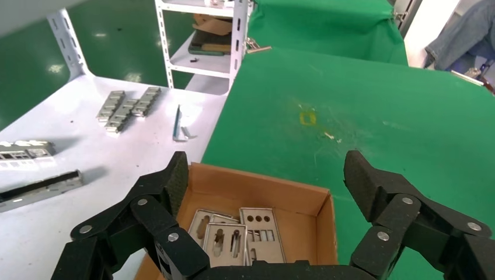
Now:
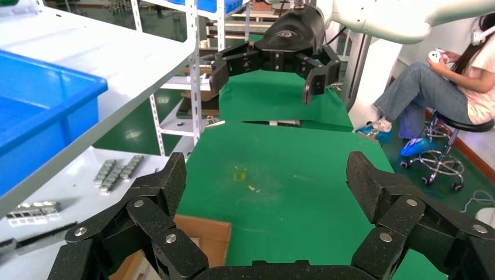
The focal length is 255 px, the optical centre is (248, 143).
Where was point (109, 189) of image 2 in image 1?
[119, 129]
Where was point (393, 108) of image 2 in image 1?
[446, 55]
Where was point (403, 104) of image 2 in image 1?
[462, 50]
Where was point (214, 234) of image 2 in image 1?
[297, 204]
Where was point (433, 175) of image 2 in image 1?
hidden
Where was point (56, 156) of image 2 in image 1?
out of view
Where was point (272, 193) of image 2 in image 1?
[360, 145]
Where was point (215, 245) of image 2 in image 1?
[297, 221]
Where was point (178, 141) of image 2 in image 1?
[189, 82]
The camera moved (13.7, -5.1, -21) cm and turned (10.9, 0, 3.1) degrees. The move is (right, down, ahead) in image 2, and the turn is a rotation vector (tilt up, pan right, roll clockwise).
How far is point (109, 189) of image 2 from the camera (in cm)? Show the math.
Match in image 1: (119, 129)
Lens distortion: small
Without the rotation = (119, 129) rotated by (-10.9, 0, -3.1) degrees = (118, 185)
Parallax in x = 118 - 109 = 9 px, too small to triangulate
Depth by eye ≈ 78.9 cm
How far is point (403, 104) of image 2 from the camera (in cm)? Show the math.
Match in image 1: (462, 50)
Lens distortion: small
Without the rotation = (462, 50) rotated by (-10.9, 0, -3.1) degrees = (447, 91)
Parallax in x = 447 - 403 = 44 px
Pixels from centre = 447 - 248 = 199 px
Depth = (focal length * move right - pixels from centre * move ahead) / parallax = (255 * 13.7 - 199 * (-21)) / 44 = (3493.5 - (-4179)) / 44 = 7672.5 / 44 = 174.4 cm
